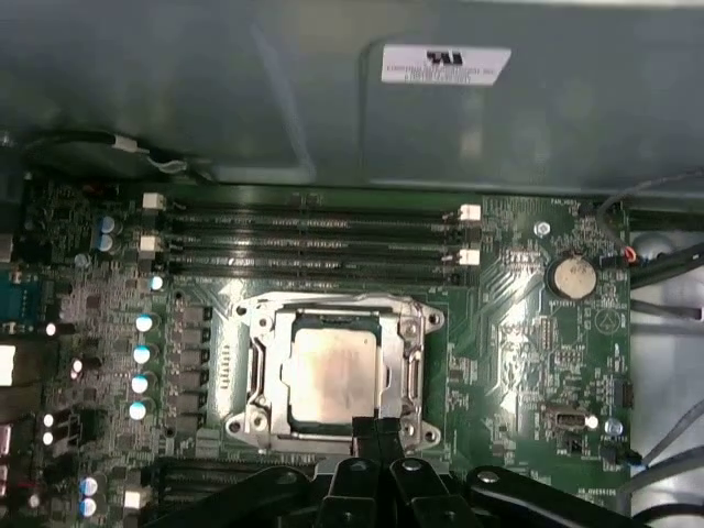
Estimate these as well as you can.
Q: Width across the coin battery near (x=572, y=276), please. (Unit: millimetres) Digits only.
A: 24
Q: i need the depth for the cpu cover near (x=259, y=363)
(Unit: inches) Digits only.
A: 8.2
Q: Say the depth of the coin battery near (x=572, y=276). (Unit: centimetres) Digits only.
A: 20.7
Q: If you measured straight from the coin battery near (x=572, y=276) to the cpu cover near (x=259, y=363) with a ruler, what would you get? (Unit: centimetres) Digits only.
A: 15.5
